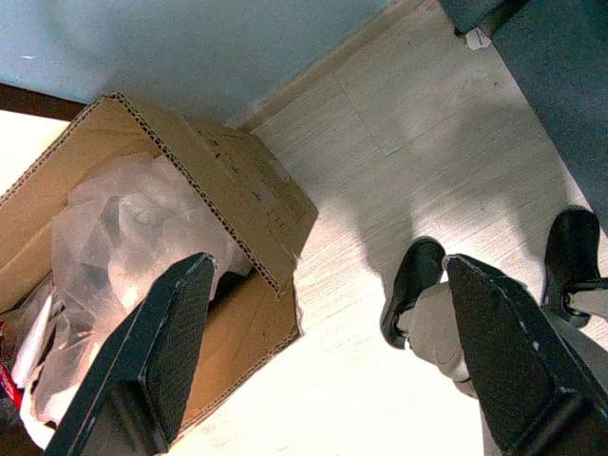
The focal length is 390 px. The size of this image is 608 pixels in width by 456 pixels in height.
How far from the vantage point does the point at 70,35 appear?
0.795 feet

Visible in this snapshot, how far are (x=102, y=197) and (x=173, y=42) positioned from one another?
0.455ft

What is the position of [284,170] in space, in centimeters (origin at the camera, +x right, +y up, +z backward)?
(-3.5, 9.0, -62.2)

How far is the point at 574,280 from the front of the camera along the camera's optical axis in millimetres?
583

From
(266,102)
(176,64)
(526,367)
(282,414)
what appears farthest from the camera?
(282,414)

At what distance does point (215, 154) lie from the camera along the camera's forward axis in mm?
333

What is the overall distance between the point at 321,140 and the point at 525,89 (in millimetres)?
323

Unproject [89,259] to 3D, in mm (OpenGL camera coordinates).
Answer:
(-173, -27, -306)

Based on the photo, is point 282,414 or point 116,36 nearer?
point 116,36

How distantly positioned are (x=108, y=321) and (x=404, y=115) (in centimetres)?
50.5

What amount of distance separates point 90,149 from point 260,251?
146 millimetres

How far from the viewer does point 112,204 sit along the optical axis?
28.7 centimetres

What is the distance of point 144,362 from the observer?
6.8 cm

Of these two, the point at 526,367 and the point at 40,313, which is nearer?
the point at 526,367

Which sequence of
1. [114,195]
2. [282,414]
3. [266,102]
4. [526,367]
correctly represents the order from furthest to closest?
1. [282,414]
2. [266,102]
3. [114,195]
4. [526,367]

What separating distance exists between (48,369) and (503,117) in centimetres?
65.6

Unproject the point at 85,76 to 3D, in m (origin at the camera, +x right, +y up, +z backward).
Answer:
(-0.164, 0.111, -0.283)

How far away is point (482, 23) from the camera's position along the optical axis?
1.871 ft

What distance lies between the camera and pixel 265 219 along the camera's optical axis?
329 mm

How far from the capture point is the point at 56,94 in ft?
0.915

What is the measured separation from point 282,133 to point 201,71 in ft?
0.855

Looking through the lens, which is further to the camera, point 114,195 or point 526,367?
point 114,195

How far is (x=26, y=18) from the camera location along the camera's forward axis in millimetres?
214
